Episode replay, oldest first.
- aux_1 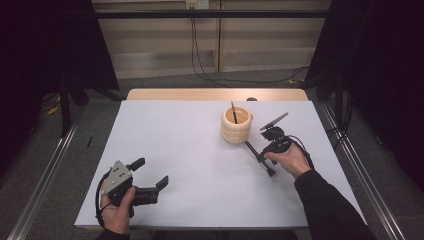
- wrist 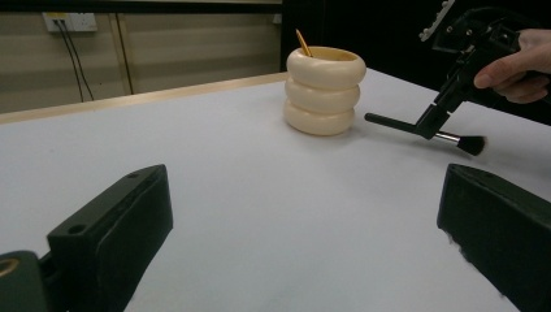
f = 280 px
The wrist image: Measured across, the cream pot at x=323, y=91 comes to 9.8 cm.
